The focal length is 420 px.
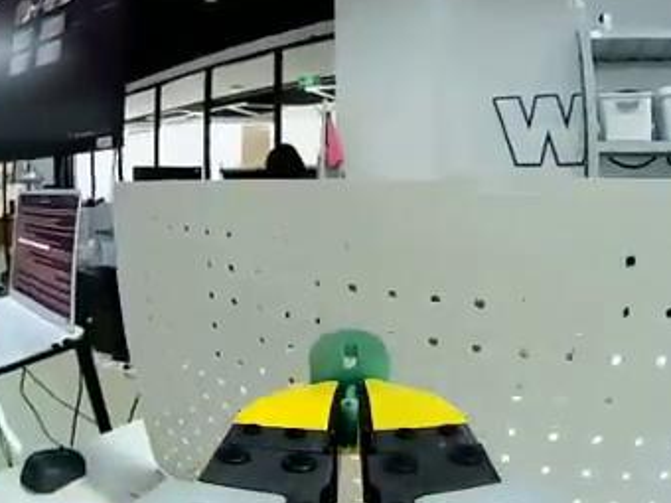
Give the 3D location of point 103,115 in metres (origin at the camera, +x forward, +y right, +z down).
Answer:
(0.483, -0.318, -0.174)

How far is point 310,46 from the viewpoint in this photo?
350.9cm

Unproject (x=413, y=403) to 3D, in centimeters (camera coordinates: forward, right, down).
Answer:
(10.3, 2.0, 4.0)

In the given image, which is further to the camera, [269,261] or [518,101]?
[518,101]

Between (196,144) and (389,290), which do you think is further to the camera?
(196,144)

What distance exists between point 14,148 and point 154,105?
4.694 m

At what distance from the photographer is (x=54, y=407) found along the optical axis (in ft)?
5.295

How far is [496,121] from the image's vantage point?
2.419 meters

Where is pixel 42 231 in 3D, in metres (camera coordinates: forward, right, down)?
(0.676, -0.576, -0.016)

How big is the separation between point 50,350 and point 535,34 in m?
2.821

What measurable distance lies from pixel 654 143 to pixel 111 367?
3082 mm

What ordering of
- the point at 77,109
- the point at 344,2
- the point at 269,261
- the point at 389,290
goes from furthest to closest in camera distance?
the point at 344,2
the point at 77,109
the point at 269,261
the point at 389,290

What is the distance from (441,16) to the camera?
242.7 centimetres

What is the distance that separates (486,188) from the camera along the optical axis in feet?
0.650

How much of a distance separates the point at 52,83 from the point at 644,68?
9.030 feet

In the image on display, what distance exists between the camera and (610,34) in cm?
151.4

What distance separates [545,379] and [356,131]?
2703mm

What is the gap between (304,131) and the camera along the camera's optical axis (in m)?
3.713

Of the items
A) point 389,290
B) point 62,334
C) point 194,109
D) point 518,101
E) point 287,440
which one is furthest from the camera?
point 194,109

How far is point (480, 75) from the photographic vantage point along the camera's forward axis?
2.414 metres

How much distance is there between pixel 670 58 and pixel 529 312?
100.57 inches

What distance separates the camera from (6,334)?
0.576 metres

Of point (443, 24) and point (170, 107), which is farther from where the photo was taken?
point (170, 107)
